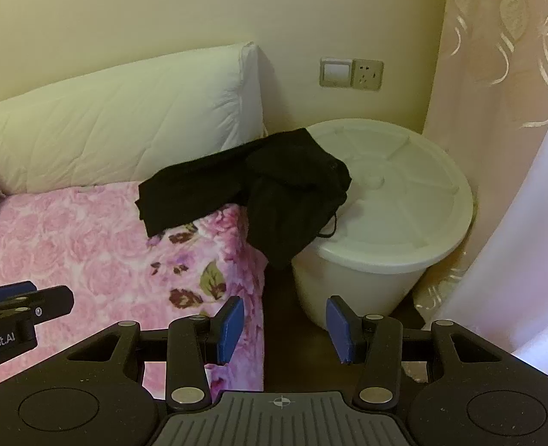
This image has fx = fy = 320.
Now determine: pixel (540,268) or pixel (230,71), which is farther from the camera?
pixel (230,71)
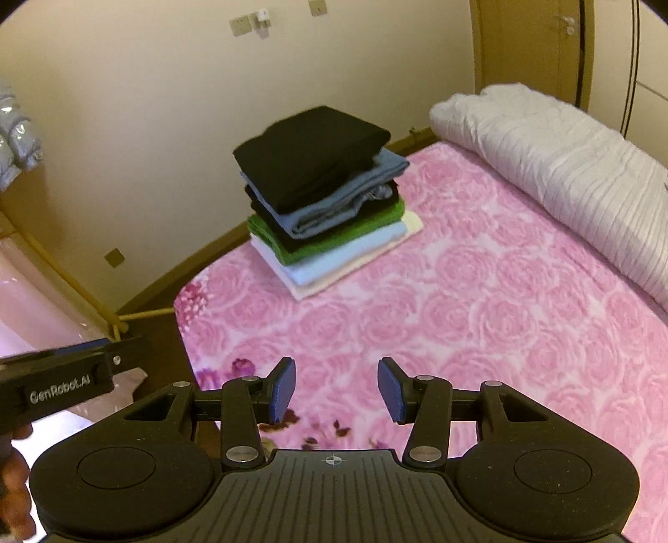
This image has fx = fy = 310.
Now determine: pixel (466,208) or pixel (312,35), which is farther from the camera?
pixel (312,35)
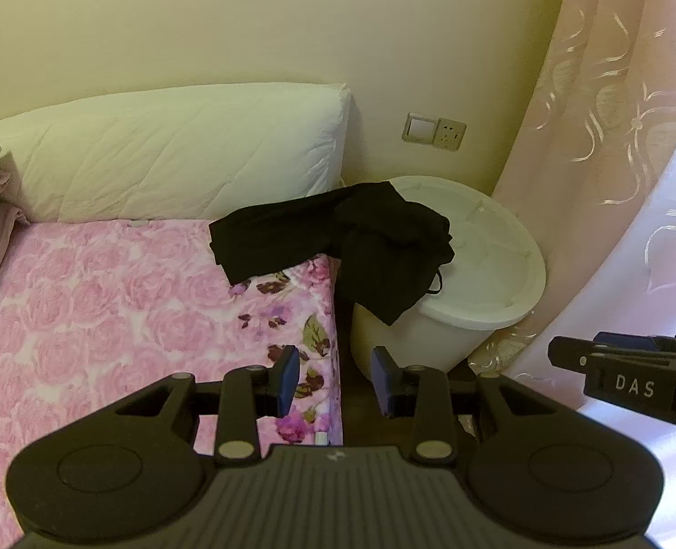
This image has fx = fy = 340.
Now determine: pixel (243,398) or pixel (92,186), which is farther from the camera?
pixel (92,186)
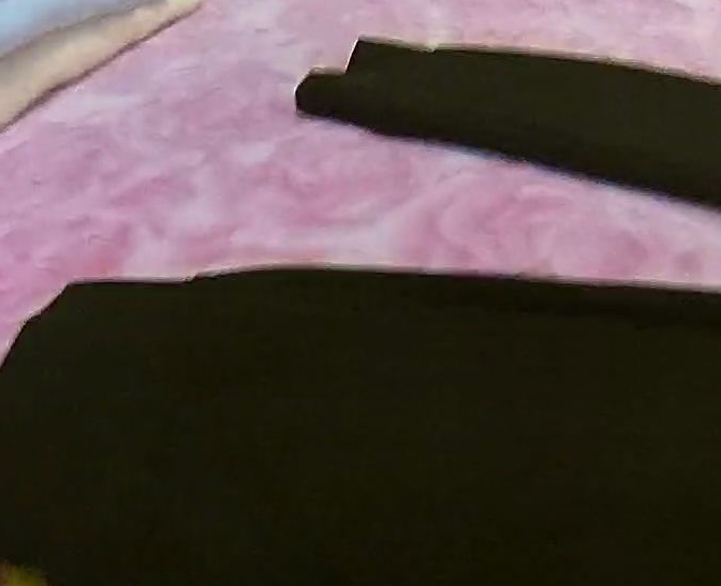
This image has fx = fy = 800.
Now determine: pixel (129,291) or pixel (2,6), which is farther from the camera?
pixel (2,6)
